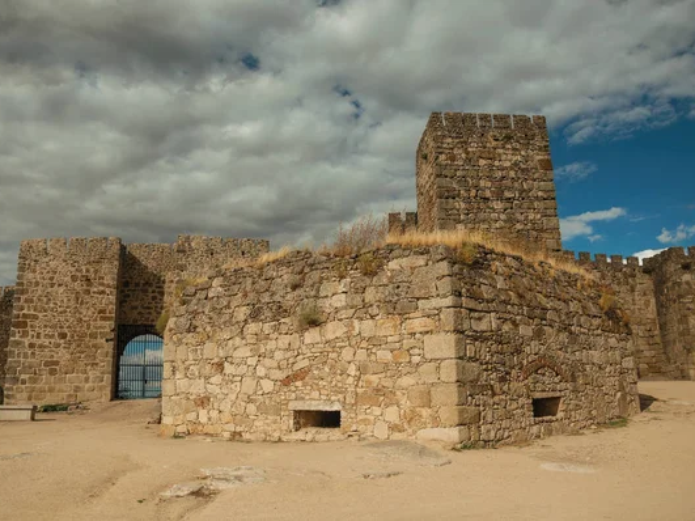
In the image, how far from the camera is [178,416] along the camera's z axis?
10.8 meters

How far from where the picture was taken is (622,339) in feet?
38.6

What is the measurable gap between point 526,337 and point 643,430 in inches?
117

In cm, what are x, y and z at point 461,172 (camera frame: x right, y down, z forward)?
(271, -210, 1337)

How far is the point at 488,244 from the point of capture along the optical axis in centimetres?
923

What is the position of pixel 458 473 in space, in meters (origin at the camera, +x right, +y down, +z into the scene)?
(1.26, 2.41, 6.37)

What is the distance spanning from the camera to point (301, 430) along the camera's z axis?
9.13m

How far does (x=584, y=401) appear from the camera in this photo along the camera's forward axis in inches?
401

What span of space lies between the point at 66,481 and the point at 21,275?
15574mm

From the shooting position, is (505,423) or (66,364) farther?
(66,364)

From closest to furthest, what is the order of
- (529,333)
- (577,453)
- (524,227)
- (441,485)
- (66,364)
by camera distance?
(441,485), (577,453), (529,333), (524,227), (66,364)

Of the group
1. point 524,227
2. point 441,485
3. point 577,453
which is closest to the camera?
point 441,485

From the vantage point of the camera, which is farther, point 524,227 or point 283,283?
point 524,227

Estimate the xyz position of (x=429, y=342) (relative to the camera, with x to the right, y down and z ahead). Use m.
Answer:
(1.18, 1.17, 8.01)

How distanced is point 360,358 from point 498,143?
7565 mm

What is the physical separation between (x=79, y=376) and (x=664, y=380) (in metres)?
21.8

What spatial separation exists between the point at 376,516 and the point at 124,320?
58.4 ft

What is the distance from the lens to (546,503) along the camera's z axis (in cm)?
518

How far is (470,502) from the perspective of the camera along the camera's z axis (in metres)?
5.26

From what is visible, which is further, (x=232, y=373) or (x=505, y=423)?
(x=232, y=373)

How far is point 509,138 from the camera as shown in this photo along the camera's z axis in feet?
45.3

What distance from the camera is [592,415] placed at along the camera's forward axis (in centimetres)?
1031

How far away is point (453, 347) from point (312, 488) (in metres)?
2.86
